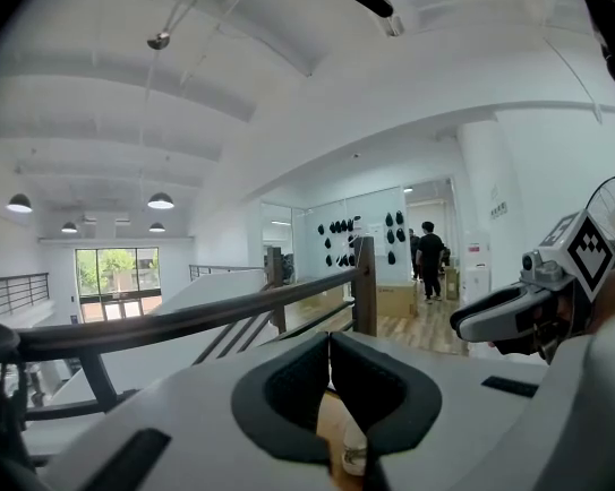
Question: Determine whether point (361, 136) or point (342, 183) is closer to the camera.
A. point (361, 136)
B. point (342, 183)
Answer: A

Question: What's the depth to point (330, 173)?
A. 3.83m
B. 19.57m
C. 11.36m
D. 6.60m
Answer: A

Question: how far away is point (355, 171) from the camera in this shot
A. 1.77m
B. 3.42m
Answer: B

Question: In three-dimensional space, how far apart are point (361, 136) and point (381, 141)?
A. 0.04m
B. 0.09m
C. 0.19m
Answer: C

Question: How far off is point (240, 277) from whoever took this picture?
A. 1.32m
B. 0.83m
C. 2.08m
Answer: C

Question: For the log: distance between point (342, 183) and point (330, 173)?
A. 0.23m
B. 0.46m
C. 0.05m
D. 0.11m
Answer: B

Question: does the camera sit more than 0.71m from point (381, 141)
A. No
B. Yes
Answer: B

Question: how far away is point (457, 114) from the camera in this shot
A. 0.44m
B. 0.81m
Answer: B

